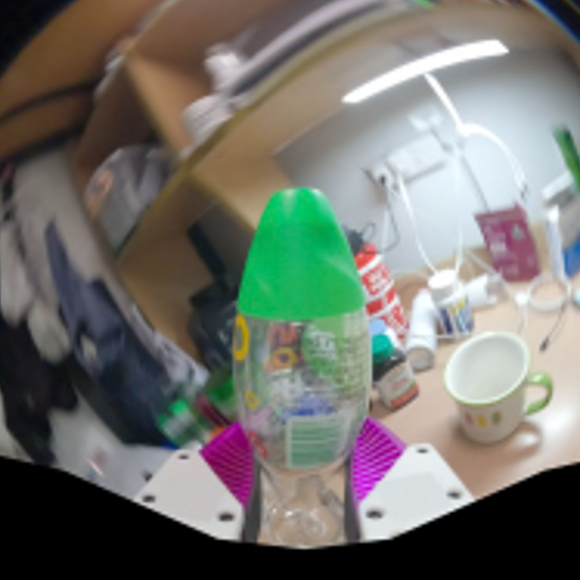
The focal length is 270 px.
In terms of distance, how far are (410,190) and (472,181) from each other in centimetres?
16.3

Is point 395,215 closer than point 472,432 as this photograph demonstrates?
No

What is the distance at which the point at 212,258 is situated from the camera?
0.870 m

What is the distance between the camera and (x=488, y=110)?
38.1cm

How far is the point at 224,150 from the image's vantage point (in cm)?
36.2

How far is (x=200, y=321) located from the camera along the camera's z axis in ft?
1.813

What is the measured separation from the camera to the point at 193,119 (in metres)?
0.297

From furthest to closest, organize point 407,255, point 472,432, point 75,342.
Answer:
point 407,255 > point 75,342 > point 472,432

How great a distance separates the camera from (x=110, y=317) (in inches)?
16.78

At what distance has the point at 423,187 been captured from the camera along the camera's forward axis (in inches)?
22.10

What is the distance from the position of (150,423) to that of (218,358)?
0.723 feet

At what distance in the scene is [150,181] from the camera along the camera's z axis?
1.514 feet

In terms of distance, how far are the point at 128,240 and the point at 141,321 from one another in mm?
195

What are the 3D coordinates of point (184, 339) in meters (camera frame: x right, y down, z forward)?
(-0.271, 0.124, 0.652)

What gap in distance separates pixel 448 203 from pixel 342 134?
1.012ft

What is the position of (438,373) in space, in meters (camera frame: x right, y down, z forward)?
(0.226, 0.126, 0.355)

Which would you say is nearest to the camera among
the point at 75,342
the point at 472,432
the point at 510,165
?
the point at 472,432

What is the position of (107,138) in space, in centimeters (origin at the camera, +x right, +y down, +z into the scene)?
(-49.8, -41.4, 50.5)

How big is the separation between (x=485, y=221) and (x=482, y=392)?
0.979 ft

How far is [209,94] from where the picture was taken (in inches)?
17.38

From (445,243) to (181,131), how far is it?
0.625m

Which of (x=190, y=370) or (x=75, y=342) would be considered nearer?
(x=75, y=342)

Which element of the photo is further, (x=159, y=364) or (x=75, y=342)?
(x=159, y=364)
